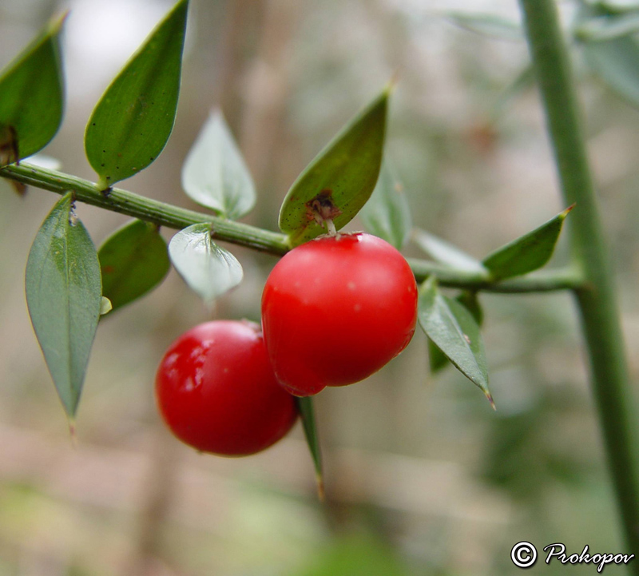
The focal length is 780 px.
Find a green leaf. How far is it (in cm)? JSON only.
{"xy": [65, 298], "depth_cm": 6.0}
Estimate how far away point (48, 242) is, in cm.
6.3
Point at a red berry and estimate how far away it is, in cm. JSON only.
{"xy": [337, 311], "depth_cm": 6.0}
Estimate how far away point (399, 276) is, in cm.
6.2
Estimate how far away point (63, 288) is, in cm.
6.1
